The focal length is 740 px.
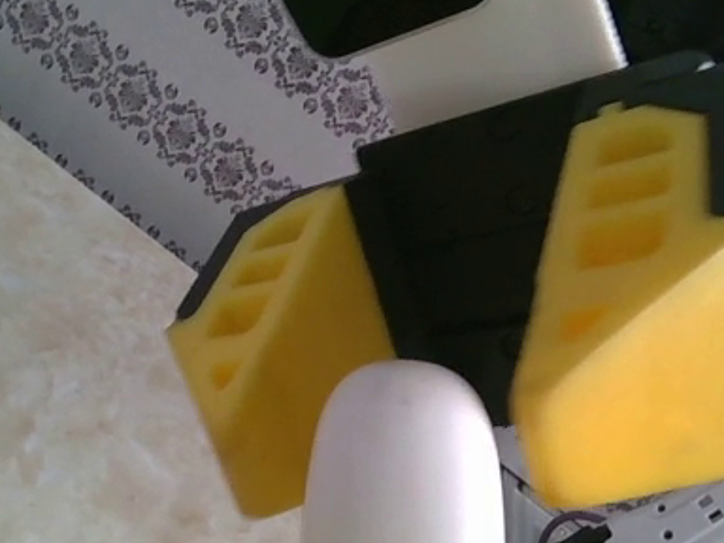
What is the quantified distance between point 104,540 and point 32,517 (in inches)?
1.62

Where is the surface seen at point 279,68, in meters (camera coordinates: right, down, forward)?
(-0.077, -0.190, 0.722)

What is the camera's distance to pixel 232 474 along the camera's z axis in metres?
0.10

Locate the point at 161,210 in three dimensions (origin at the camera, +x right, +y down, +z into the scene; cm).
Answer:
(-20.9, -6.3, 78.7)

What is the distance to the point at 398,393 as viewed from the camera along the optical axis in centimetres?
7.6

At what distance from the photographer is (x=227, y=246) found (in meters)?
0.15

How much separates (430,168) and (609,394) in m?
0.08

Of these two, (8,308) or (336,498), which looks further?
(8,308)

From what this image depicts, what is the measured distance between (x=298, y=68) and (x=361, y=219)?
1.975 ft

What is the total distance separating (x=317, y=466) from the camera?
74 millimetres

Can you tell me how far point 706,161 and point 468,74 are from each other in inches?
2.48

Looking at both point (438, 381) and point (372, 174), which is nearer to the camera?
point (438, 381)

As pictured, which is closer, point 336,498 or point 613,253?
point 336,498

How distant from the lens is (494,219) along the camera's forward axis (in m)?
0.15

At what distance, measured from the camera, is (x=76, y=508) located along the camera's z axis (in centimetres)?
42.0

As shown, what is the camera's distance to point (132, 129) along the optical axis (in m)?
0.77

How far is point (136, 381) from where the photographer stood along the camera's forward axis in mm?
540

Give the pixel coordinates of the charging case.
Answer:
[404,521]
